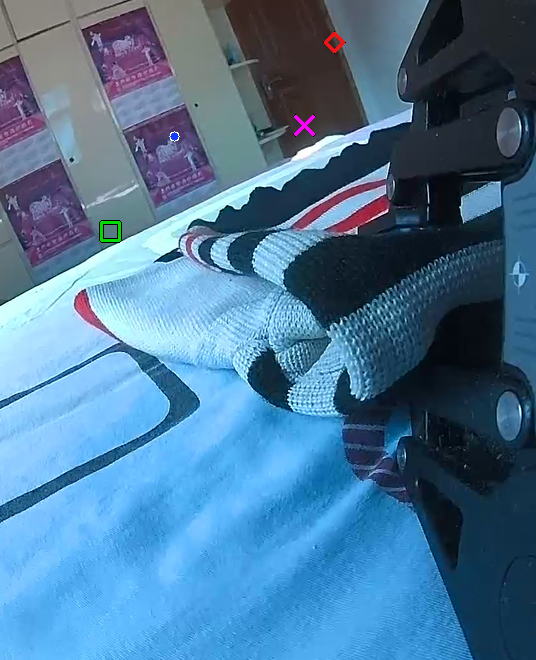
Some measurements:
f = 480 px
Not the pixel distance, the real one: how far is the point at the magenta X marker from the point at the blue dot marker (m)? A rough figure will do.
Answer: 1.3 metres.
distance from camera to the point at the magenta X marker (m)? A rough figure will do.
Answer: 3.4 metres.
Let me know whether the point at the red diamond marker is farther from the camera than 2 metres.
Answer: Yes.
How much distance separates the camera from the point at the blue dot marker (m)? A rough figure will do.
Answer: 2.5 metres.
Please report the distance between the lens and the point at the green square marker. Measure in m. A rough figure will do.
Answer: 2.5 metres.
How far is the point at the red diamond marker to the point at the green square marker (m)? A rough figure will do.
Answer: 2.4 metres.
